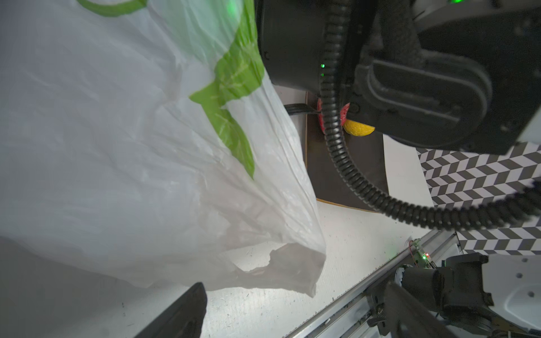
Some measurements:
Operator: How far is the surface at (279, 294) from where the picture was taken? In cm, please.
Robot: 23.9cm
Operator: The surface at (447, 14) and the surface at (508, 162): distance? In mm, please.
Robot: 602mm
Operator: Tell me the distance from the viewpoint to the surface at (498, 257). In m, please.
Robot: 0.222m
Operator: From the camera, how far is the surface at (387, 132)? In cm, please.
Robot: 9.9cm
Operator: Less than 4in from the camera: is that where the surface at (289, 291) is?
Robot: no
